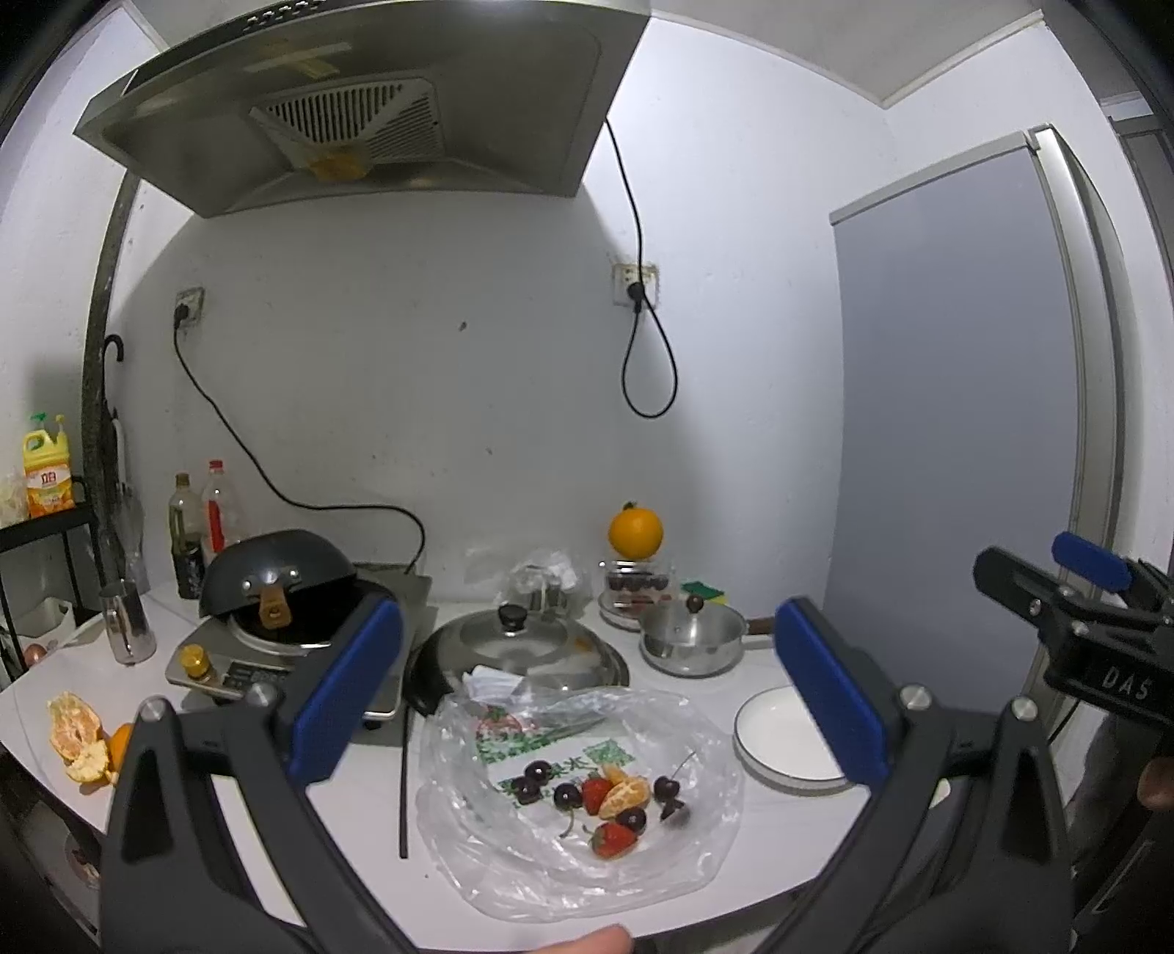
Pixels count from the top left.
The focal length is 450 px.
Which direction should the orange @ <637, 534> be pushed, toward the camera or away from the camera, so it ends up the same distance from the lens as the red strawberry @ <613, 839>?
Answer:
Toward the camera.
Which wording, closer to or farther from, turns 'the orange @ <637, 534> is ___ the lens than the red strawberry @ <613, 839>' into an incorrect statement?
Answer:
Closer to.
